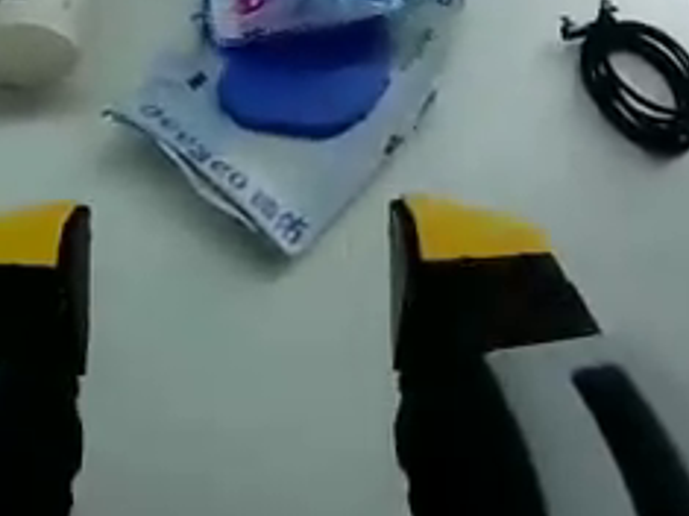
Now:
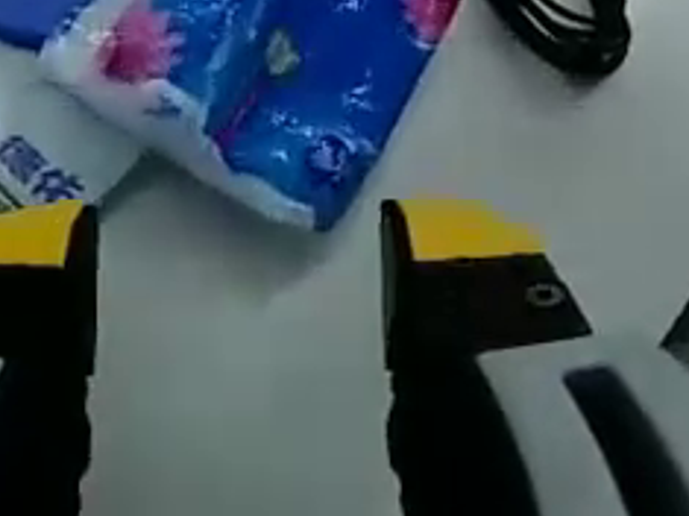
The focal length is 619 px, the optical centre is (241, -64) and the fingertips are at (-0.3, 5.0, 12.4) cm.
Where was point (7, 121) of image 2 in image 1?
[254, 180]
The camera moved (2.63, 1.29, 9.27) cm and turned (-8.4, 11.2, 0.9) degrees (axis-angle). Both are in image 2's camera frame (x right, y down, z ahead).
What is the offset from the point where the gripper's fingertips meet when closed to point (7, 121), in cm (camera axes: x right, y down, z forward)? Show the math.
Same point in image 1: (254, 180)
Lens distortion: too large to triangulate
Depth ~ 17.0 cm
Right of the camera ~ -7.0 cm
Down from the camera ~ 5.6 cm
Offset = (right, down, depth) - fingertips = (-7.0, 5.6, 17.0) - (-0.3, 5.0, 12.4) = (-6.7, 0.6, 4.6) cm
Would closing now pinch that exact spot? no
